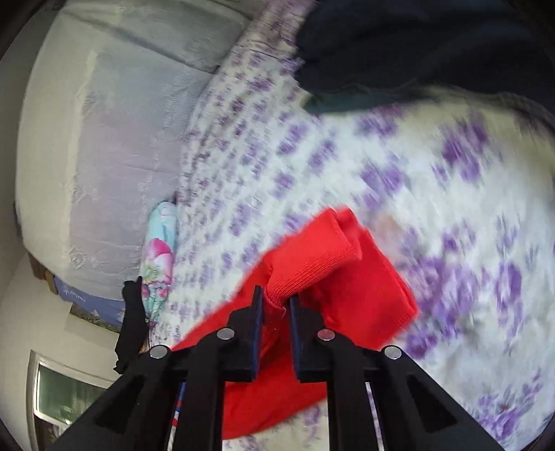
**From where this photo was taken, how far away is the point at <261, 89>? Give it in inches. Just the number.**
20.5

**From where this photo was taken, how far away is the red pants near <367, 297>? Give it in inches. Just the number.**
4.6

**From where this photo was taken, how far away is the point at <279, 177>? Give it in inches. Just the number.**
12.0

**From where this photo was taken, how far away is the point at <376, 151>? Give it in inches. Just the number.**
6.5

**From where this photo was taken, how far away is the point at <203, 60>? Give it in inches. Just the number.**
22.0

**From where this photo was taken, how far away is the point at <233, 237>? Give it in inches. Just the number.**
14.5

